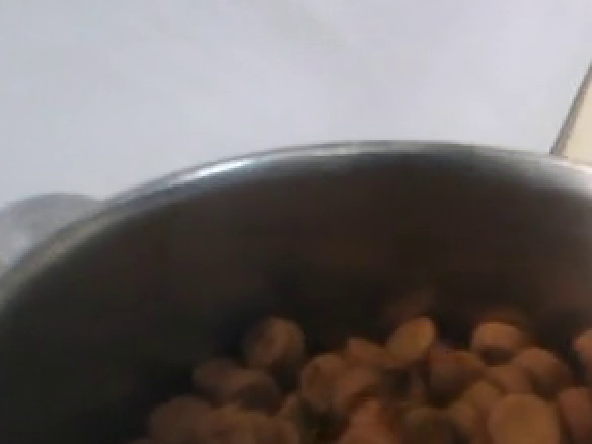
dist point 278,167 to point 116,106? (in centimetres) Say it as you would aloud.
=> Twenty-four centimetres.
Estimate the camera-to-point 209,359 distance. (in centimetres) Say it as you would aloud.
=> Twelve centimetres.
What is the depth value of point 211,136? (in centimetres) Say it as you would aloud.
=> Thirty-six centimetres.
